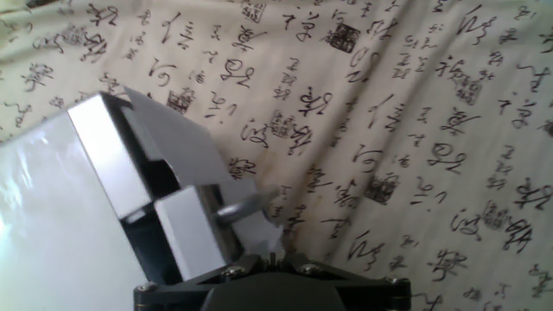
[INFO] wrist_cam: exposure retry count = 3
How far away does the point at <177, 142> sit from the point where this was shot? 12.4 inches
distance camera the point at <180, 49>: 20.4 inches
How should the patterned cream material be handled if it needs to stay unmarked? Gently, without scraping or snagging it.
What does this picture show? It shows a black gripper in front of a white and grey object with a protruding rod-like part, against a cream surface patterned with dark script.
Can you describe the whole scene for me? A cream-coloured surface covered in dark, calligraphy-like writing and square stamp-like marks fills most of the view. On the left is a white and silver-grey object with dark gaps and a short rod-like part sticking out. Part of a black gripper shows at the bottom edge.
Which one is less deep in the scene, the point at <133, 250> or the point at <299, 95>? The point at <133, 250>
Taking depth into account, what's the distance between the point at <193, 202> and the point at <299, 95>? 11.6 inches
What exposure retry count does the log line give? The log line gives an exposure retry count of 3.
